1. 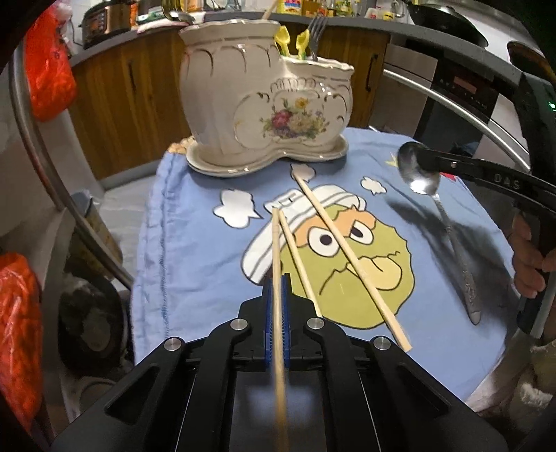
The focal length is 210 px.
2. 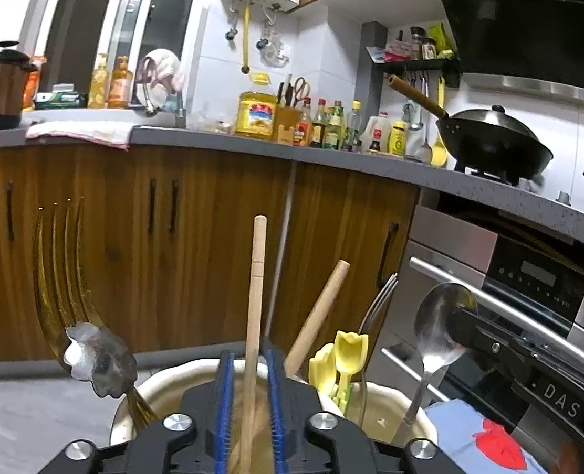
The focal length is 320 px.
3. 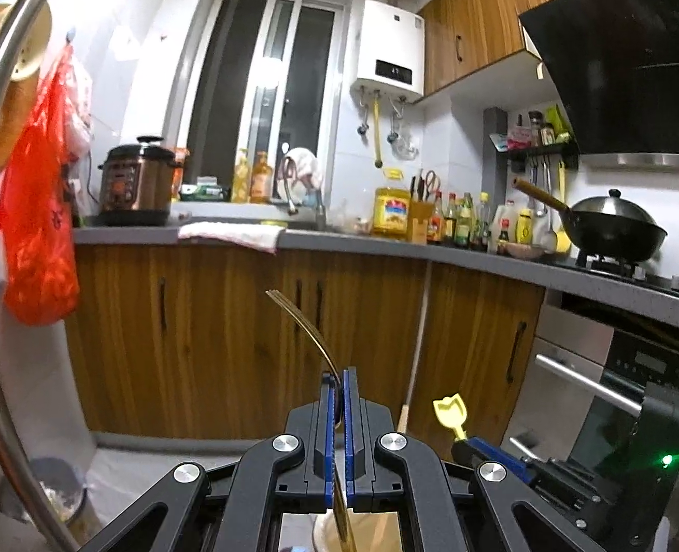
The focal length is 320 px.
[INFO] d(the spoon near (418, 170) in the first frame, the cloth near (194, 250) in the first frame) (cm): 20.5
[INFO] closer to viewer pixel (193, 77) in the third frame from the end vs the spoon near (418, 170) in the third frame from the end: pixel (193, 77) in the third frame from the end
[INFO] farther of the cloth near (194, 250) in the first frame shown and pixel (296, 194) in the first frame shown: pixel (296, 194) in the first frame shown
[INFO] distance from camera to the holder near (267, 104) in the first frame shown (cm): 15.1
